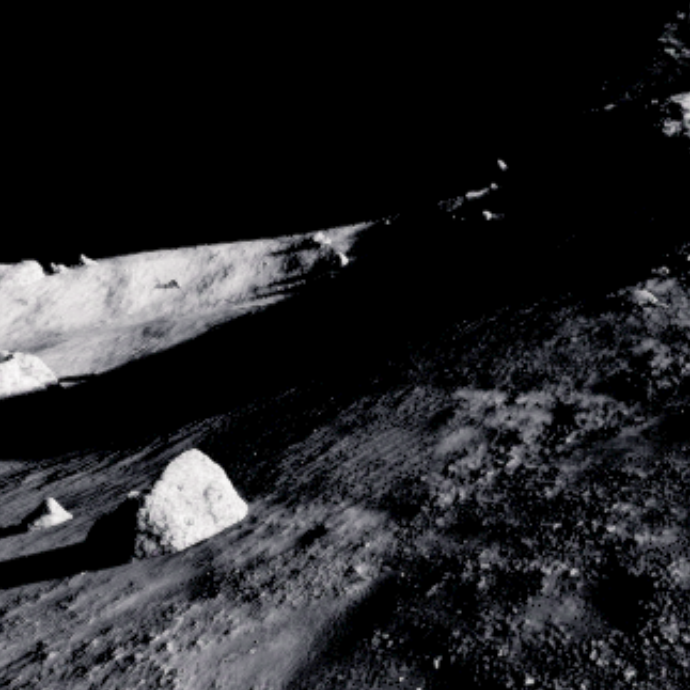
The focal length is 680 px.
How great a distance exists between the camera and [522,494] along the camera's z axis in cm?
635

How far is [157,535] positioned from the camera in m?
8.36

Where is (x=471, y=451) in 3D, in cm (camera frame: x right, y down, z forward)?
(161, 138, 840)

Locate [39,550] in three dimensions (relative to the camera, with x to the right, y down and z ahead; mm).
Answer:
(-4492, 3147, 10635)

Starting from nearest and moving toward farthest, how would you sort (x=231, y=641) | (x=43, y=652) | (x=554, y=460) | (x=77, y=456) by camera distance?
1. (x=231, y=641)
2. (x=43, y=652)
3. (x=554, y=460)
4. (x=77, y=456)

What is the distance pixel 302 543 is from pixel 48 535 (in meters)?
6.45

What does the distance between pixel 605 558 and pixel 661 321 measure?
8696mm

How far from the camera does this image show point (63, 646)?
19.9ft

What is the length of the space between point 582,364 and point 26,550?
9218mm

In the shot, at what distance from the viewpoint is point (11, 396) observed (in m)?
37.3

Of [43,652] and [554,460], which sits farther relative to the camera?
[554,460]

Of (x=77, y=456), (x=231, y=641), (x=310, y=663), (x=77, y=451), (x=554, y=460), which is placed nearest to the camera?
(x=310, y=663)

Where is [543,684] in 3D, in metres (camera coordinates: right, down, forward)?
(0.99, 1.70, 3.10)

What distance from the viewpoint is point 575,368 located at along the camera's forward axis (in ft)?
35.9

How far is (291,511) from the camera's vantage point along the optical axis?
28.3 feet

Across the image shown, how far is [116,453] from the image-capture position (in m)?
21.4

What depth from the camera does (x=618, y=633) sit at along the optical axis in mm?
3287

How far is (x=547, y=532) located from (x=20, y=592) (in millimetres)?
6508

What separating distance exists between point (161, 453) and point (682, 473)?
584 inches

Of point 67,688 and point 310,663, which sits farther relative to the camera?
point 67,688

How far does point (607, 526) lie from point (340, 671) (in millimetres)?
2205

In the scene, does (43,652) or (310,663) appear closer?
(310,663)

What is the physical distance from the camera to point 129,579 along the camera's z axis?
7626 millimetres
